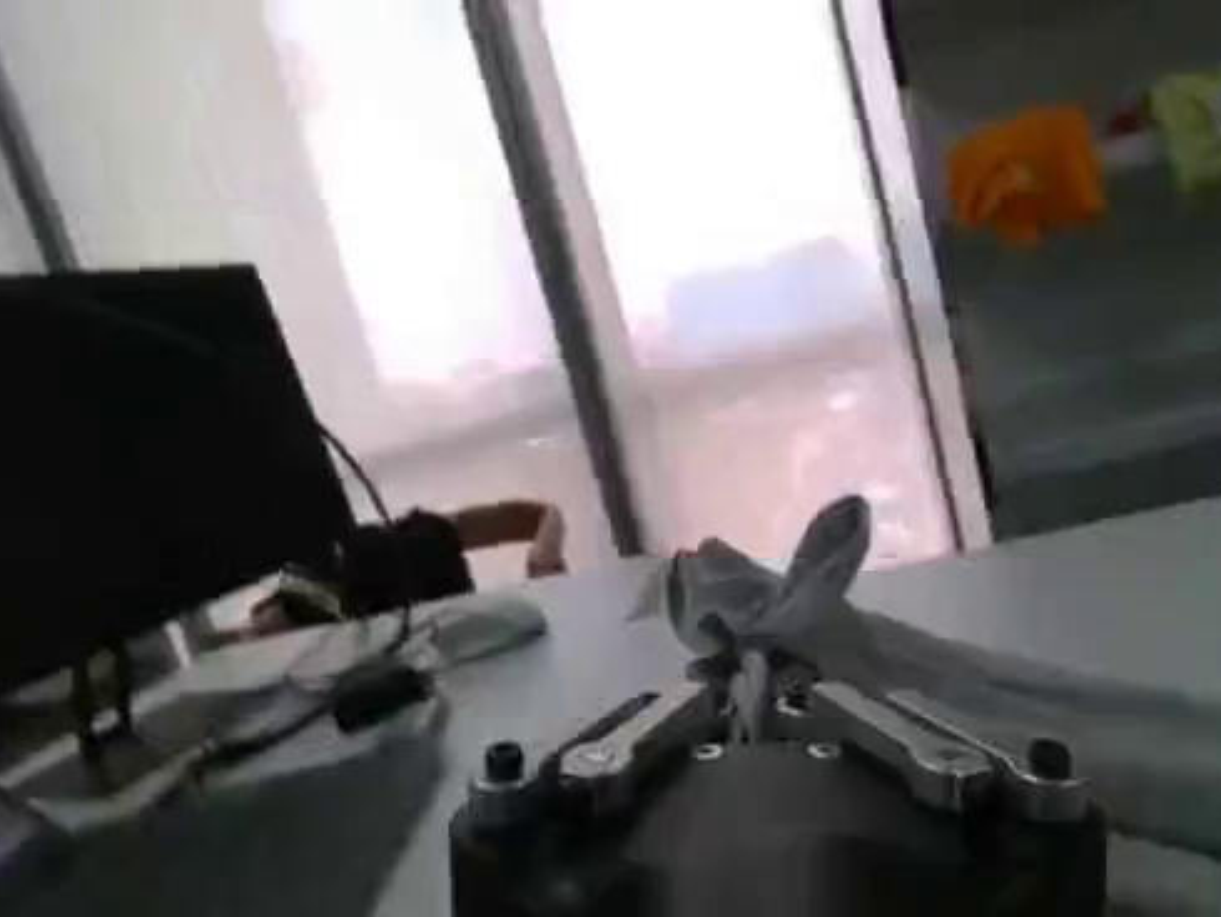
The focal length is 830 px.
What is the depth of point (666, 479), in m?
1.857
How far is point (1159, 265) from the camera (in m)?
1.391
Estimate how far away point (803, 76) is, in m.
1.622
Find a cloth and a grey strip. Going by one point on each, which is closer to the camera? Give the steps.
Cloth: at (1022, 168), depth ≈ 103.9 cm
Grey strip: at (512, 100), depth ≈ 175.7 cm
Compare the depths: 103.9 < 175.7
Closer to the camera: cloth
